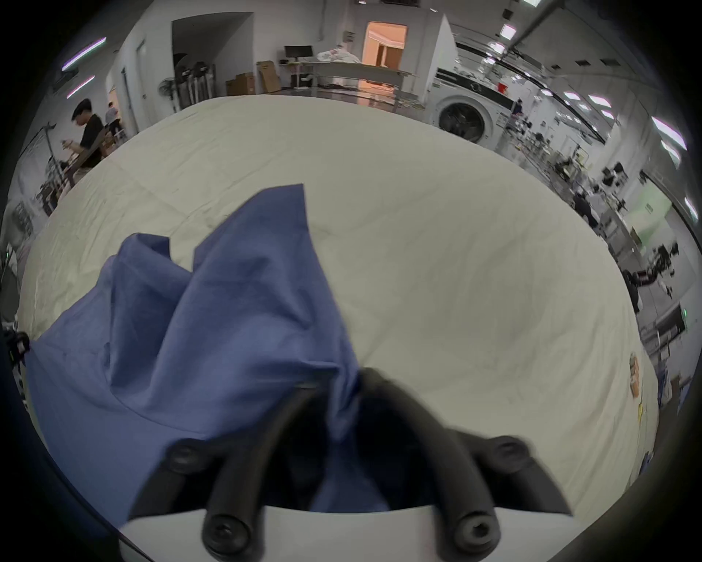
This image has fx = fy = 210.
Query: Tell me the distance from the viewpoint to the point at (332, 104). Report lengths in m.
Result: About 0.445 m.
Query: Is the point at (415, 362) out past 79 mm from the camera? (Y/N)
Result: Y.
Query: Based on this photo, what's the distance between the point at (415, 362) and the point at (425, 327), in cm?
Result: About 2.4 cm.
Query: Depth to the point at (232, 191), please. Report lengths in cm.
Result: About 17.9 cm.
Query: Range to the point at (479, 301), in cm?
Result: About 14.0 cm.
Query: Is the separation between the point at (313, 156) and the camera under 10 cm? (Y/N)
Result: N.
